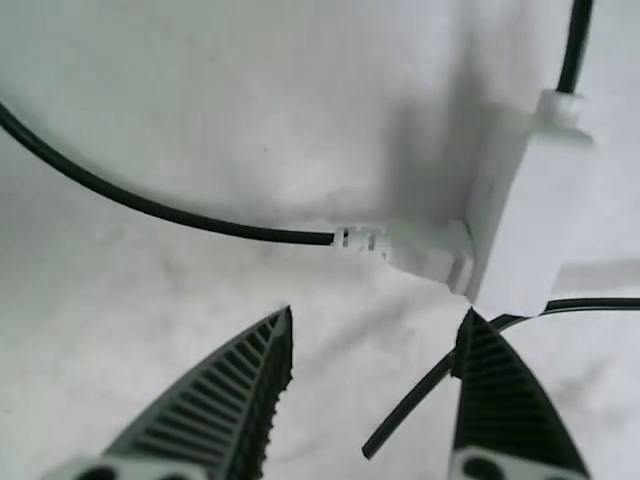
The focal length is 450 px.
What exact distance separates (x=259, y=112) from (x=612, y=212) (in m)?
0.106

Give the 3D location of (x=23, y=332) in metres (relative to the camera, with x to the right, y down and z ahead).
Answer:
(-0.093, 0.031, 0.147)

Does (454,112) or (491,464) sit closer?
(491,464)

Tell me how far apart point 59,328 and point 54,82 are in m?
0.080

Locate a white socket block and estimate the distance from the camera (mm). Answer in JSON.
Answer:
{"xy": [524, 225], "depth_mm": 102}

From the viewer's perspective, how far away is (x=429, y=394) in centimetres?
15.6

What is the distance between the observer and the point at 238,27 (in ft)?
0.335

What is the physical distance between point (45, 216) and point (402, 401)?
0.408 ft

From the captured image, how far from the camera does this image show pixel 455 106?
0.115 meters

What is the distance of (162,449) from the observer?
0.258 feet

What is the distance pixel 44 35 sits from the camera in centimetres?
10.1

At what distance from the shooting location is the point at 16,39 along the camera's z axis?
102mm

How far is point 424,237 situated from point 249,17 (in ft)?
0.221

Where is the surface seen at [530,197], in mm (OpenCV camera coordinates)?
(47, -8, 99)

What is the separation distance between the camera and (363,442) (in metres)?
0.164

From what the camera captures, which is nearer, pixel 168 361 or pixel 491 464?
pixel 491 464

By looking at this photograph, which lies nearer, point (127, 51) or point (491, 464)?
point (491, 464)

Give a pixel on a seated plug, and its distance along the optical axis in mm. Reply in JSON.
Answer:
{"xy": [426, 256], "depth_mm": 115}

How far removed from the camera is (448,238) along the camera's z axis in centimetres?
11.7
